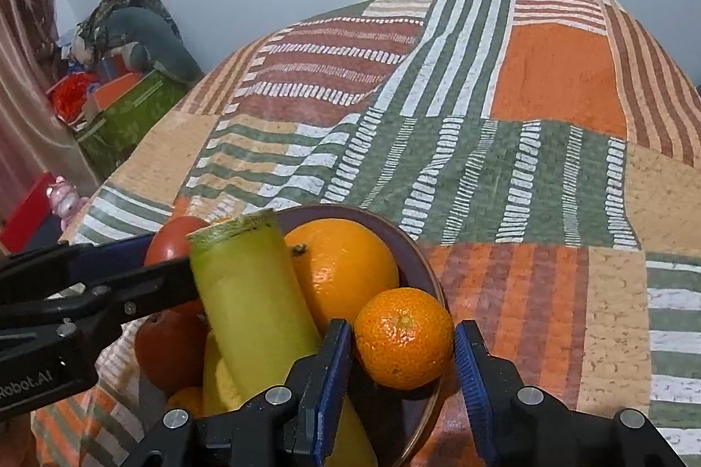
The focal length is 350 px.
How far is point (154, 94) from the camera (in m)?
1.074
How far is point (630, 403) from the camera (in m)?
0.112
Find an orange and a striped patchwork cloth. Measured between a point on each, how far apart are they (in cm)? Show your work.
Orange: at (402, 332), depth ≈ 10.9 cm
Striped patchwork cloth: at (561, 174), depth ≈ 22.5 cm
Offset in the image plane ≈ 13.9 cm
Depth offset = 22.5 - 10.9 = 11.6 cm
Total distance = √(offset in the image plane² + depth offset²) = √(13.9² + 11.6²) = 18.1 cm
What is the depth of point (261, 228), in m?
0.109
